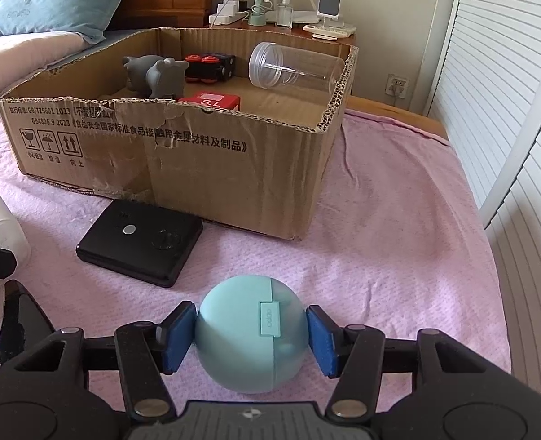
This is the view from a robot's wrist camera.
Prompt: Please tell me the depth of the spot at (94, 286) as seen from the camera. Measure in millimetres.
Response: 165 millimetres

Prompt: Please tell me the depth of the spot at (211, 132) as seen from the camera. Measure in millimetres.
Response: 159 millimetres

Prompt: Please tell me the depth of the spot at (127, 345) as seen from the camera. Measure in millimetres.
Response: 79 millimetres

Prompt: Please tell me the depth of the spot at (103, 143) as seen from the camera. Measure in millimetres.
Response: 183 millimetres

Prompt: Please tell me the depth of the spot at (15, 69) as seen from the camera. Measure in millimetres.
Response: 590 millimetres

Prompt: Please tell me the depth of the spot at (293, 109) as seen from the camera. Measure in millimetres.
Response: 306 millimetres

